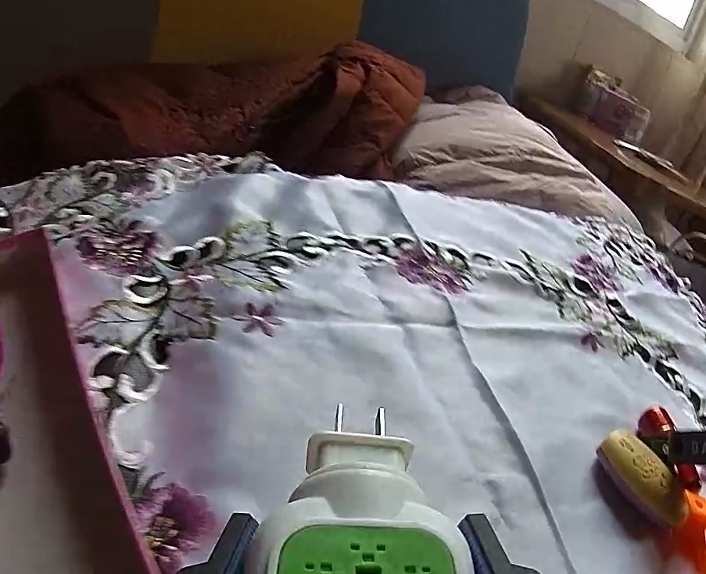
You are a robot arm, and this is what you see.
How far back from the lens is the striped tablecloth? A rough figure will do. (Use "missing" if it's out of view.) missing
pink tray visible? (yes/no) yes
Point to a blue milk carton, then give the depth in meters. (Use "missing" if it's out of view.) missing
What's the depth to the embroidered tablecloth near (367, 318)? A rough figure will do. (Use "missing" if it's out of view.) 0.31 metres
